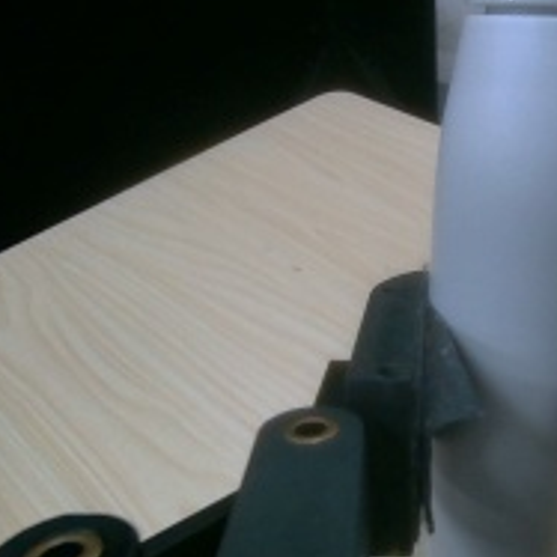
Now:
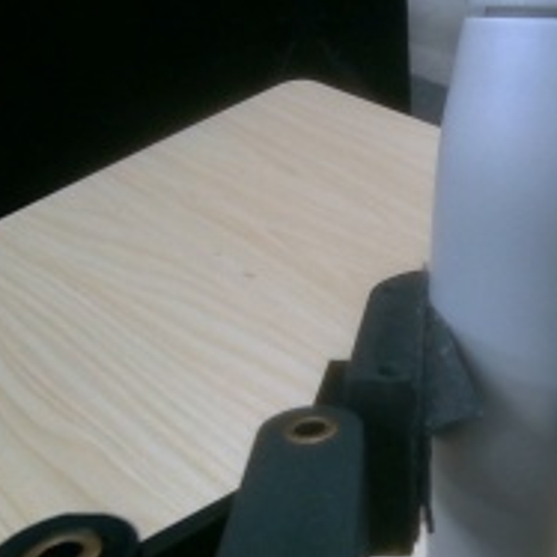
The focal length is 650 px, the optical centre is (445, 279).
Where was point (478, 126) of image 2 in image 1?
moved
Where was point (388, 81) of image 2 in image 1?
[417, 90]
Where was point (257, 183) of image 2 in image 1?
[301, 186]
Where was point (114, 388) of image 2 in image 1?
[182, 365]
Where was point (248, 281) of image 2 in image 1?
[296, 274]
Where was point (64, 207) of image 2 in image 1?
[129, 206]
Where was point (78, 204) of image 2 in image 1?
[142, 203]
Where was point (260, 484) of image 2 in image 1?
on the gripper
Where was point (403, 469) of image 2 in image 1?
on the gripper
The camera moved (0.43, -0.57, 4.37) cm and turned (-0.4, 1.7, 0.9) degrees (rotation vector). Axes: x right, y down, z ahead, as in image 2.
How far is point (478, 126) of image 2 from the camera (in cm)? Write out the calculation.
Match in image 1: it moved, so can't triangulate
Estimated depth: about 8.2 cm
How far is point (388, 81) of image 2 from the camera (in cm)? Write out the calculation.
Match in image 1: (417, 90)
Lens distortion: small
With the camera's turn undone = (417, 90) rotated by (0.4, -1.7, -0.9) degrees = (395, 85)
Disparity in x = 395 - 388 = 7 px, too small to triangulate
Estimated depth: about 126.8 cm
